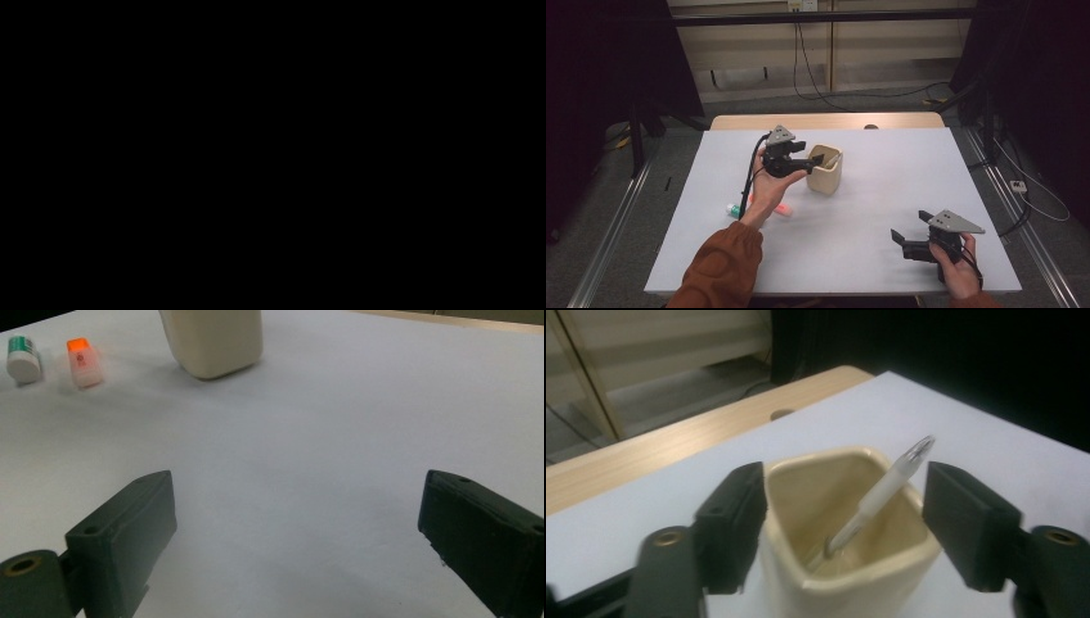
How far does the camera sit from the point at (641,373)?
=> 1.27 meters
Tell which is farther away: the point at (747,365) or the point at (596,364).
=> the point at (747,365)
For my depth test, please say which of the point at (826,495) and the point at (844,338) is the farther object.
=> the point at (844,338)
